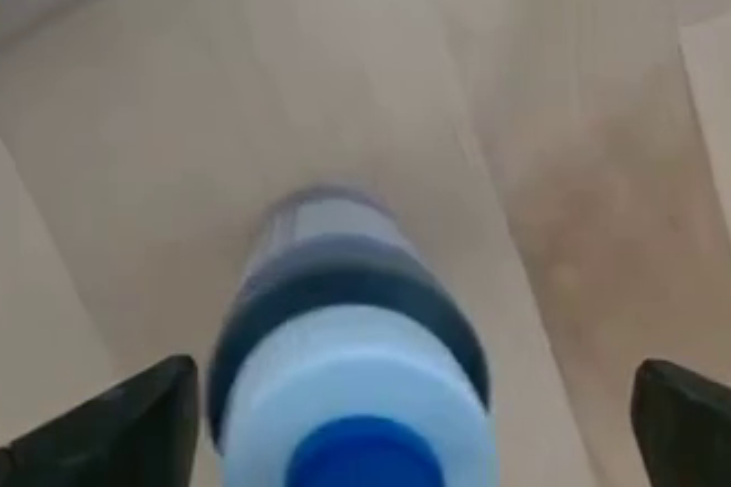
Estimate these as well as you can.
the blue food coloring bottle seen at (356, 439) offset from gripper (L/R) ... Left: 0.011 metres
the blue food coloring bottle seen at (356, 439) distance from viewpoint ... 0.071 metres
